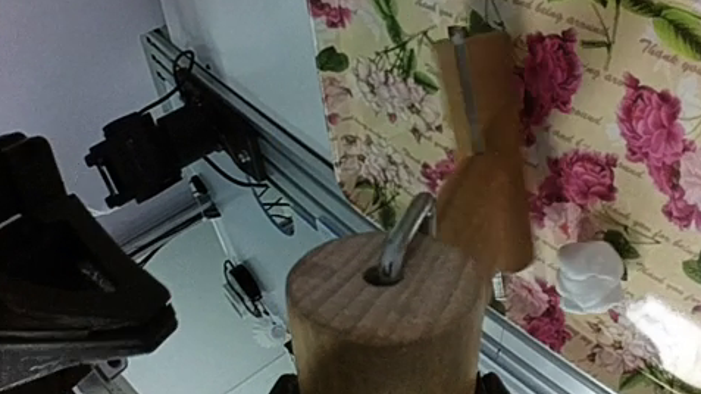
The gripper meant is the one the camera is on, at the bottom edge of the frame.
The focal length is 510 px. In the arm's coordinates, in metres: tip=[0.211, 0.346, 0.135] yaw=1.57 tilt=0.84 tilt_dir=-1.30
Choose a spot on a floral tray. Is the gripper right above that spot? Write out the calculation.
Floral tray: pixel (695, 138)
Where the gripper would land: (676, 121)
Offset right in the picture ≈ 0.010 m
Offset up in the picture ≈ -0.002 m
Picture right, in the arm's axes = (cos(yaw), sin(yaw)) = (cos(1.57), sin(1.57)) = (0.001, 1.000)
Picture up, in the arm's axes = (-sin(yaw), cos(yaw)) = (-1.000, 0.001)
Move = offset right × picture right + offset up × picture up = 0.010 × (0.001, 1.000) + (-0.002) × (-1.000, 0.001) = (0.002, 0.010) m
New position = tip + move = (0.211, 0.346) + (0.002, 0.010) = (0.213, 0.356) m
Length of the move = √(0.002² + 0.010²) = 0.010 m
Lined up (within 0.02 m)? 0.010 < 0.02, so yes
